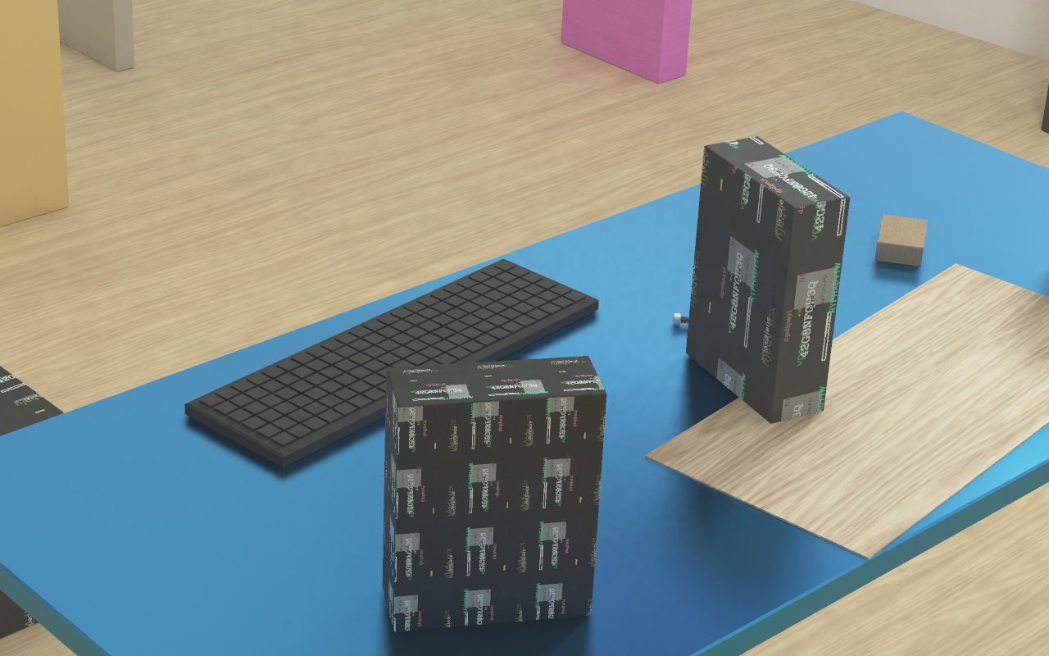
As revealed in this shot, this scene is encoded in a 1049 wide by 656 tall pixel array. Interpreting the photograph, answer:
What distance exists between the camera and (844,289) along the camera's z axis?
2293 mm

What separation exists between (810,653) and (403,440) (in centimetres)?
161.8

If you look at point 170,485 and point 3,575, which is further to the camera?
point 170,485

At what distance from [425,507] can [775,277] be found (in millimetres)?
465

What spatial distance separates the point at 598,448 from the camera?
5.520ft

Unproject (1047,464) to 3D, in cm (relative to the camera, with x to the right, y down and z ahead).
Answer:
(47.7, 12.4, 200.5)

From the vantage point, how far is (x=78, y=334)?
3875 millimetres

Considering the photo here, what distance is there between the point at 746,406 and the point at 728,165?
0.750 ft

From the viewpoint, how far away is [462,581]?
1715mm

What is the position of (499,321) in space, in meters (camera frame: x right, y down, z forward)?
(-0.025, -0.007, 2.159)

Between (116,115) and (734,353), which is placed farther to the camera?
(116,115)

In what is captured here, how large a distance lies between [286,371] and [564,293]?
1.045ft

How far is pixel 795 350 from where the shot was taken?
2.008 m

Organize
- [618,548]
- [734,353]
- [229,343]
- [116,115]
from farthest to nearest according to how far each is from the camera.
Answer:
[116,115] → [229,343] → [734,353] → [618,548]

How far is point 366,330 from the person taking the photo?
213.0cm

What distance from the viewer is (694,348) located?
2132 millimetres

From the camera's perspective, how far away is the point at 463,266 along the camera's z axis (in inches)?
164.71

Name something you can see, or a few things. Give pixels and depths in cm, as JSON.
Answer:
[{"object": "box", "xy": [766, 277], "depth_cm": 199.3}]
